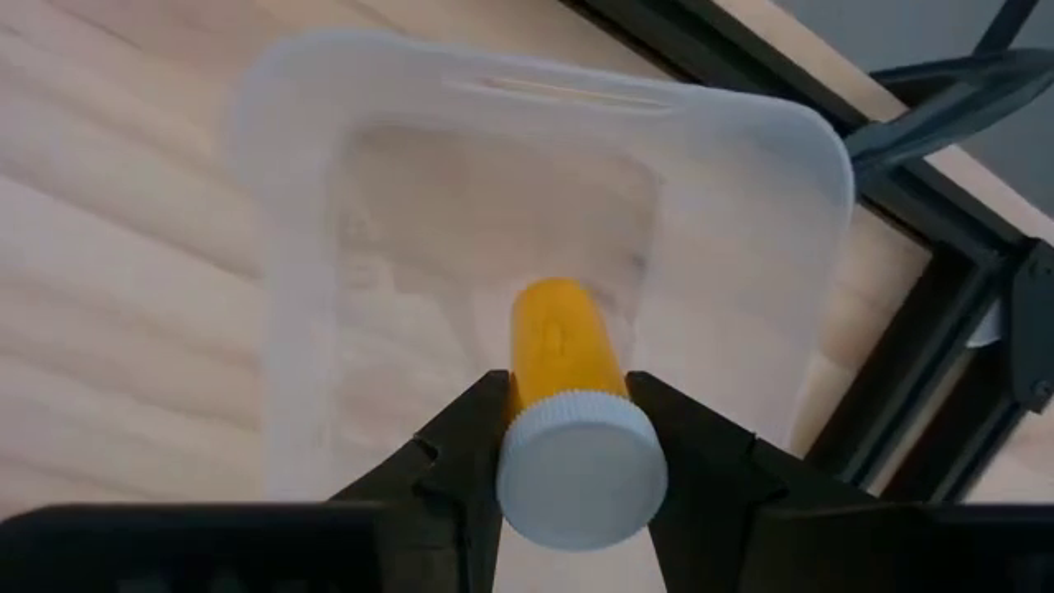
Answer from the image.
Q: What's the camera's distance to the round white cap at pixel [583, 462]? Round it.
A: Its depth is about 8 cm.
